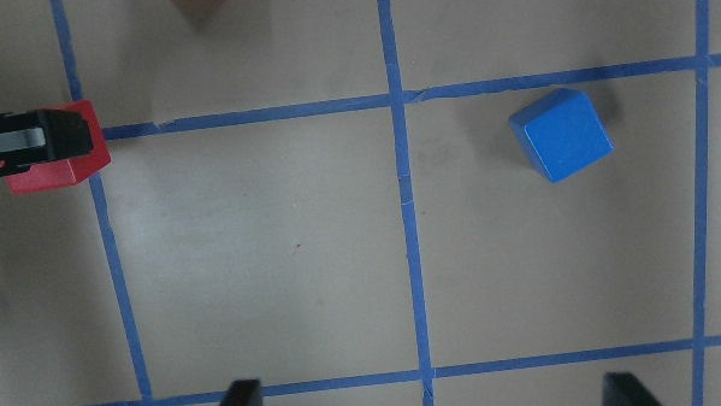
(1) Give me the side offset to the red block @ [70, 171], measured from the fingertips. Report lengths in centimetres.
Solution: Around 21.8 centimetres left.
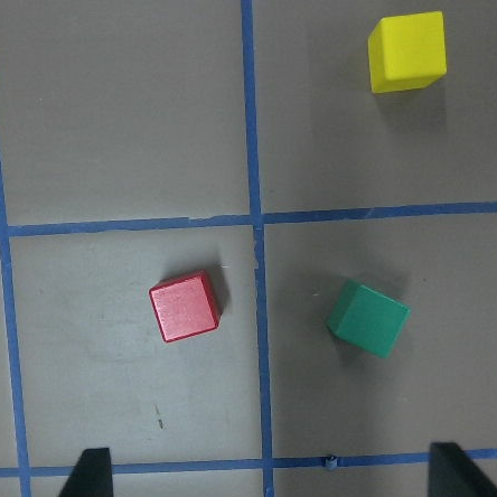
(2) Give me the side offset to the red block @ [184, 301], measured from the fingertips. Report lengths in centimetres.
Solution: Around 5.0 centimetres left.
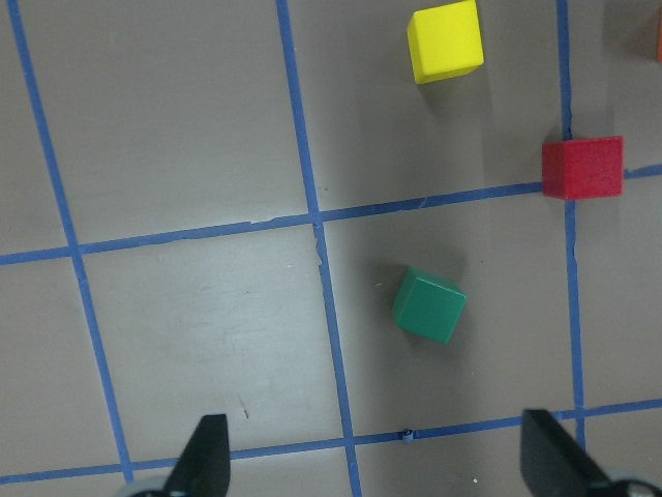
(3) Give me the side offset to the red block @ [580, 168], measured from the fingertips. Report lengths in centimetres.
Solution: Around 19.1 centimetres right.
